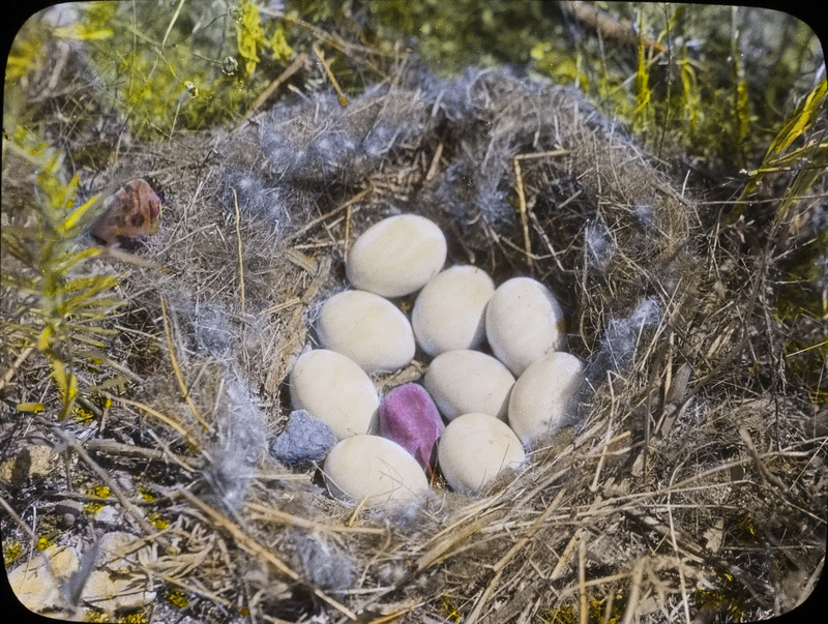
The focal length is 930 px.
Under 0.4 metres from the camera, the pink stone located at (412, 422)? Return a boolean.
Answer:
false
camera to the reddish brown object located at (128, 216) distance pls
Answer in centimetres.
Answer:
It's roughly 51.6 centimetres from the lens.
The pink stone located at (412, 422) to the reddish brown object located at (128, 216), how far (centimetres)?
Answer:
roughly 19.3 centimetres
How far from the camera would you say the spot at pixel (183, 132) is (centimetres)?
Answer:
Close to 53.9 centimetres.
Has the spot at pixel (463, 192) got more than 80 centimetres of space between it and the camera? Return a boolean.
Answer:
false
